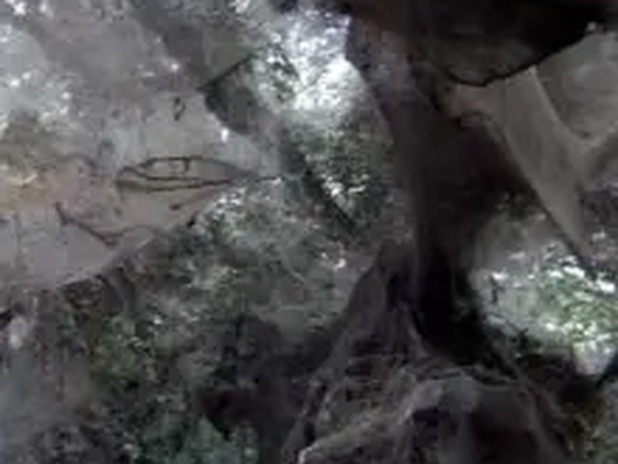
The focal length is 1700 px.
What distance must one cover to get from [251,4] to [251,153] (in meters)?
0.86

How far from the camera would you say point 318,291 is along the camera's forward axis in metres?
10.1

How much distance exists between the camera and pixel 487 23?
823 cm

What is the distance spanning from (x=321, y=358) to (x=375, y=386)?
0.92 m

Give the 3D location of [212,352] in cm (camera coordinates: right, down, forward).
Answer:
(-55, 68, 956)

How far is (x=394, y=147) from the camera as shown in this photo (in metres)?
9.23

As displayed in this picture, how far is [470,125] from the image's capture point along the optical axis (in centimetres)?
894

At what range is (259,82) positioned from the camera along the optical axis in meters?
8.99

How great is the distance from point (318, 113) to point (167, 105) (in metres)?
2.10

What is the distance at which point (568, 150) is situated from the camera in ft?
29.0

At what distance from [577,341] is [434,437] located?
12.4 ft

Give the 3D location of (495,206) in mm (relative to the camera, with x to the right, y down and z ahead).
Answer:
(1035, -138, 9459)

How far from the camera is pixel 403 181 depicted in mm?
9315

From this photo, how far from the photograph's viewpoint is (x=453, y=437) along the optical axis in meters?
8.26

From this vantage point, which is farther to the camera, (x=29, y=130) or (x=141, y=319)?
(x=141, y=319)

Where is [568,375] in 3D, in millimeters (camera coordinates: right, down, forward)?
(1586, 878, 10396)

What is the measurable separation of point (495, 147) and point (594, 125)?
569mm

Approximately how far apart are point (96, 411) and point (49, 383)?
43 centimetres

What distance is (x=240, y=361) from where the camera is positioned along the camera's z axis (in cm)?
956
